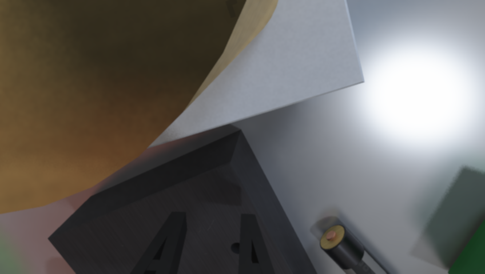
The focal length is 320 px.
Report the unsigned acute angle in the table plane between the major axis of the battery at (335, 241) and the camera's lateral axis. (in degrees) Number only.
47
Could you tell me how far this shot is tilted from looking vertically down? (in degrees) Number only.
22
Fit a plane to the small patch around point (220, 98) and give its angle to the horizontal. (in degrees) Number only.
0
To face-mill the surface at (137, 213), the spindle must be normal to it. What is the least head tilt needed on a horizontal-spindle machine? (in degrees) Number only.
90
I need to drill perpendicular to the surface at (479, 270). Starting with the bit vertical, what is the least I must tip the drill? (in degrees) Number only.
90
